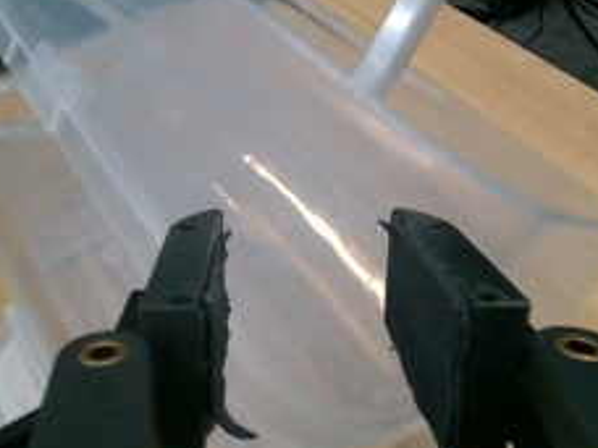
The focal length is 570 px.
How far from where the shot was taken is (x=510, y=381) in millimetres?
75

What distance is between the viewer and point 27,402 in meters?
0.298

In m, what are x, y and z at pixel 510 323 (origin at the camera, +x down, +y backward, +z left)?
(0.012, -0.072, -0.026)

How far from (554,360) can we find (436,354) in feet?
0.053

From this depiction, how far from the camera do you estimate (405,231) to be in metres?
0.094

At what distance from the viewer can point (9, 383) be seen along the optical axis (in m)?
0.305

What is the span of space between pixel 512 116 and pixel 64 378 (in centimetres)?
53.4

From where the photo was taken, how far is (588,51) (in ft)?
5.366

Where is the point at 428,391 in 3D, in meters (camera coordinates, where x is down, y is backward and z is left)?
(0.024, -0.083, -0.018)

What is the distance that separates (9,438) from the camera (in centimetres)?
6.1

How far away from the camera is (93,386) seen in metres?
0.061

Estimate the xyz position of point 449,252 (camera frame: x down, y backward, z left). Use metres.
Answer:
(0.004, -0.085, -0.022)

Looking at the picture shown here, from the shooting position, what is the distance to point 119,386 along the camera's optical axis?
0.200ft

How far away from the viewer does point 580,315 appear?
408mm

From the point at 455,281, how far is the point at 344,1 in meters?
0.631

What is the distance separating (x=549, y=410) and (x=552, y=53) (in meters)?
1.779

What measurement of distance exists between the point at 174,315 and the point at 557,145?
0.506 metres
